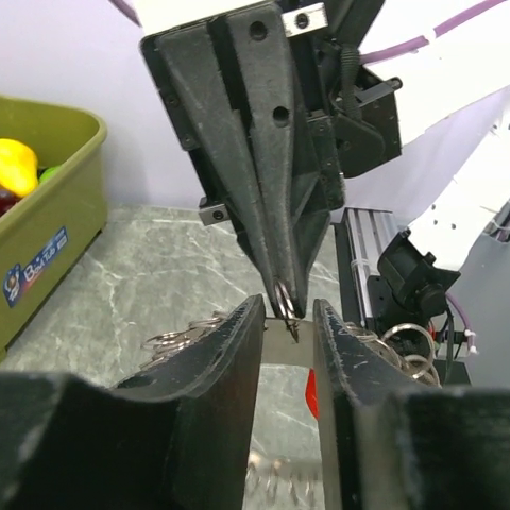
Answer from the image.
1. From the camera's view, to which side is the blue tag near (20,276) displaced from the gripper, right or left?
Left
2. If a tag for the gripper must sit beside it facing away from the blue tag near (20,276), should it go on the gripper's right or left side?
Right
